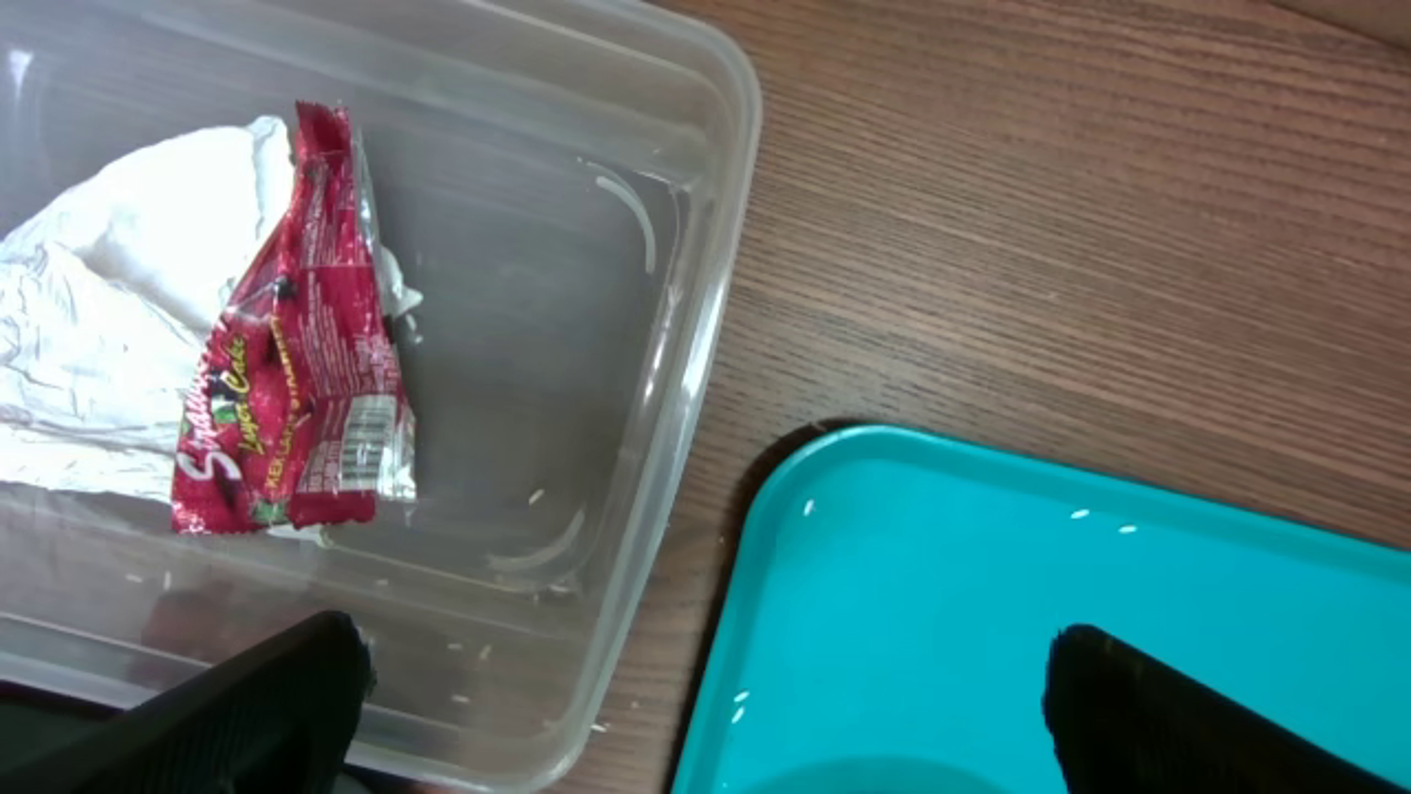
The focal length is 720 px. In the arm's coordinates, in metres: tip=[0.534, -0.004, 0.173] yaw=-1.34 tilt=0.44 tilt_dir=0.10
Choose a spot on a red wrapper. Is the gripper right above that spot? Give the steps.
Red wrapper: at (300, 426)
Where the gripper would land: (676, 478)
Gap right in the image: about -0.119 m
Gap up in the image: about 0.021 m
Image right, in the arm's axes = (cos(yaw), sin(yaw)) = (cos(-1.34), sin(-1.34)) = (0.229, -0.973)
Image up, in the arm's axes = (-sin(yaw), cos(yaw)) = (0.973, 0.229)
Move = gap right * image right + gap up * image up = -0.119 * (0.229, -0.973) + 0.021 * (0.973, 0.229) = (-0.007, 0.121) m
Target = tip + move = (0.534, -0.004) + (-0.007, 0.121) = (0.527, 0.117) m
Length of the move = sqrt((-0.007)^2 + 0.121^2) = 0.121 m
Lined up (within 0.02 m)? 0.121 >= 0.02, so no
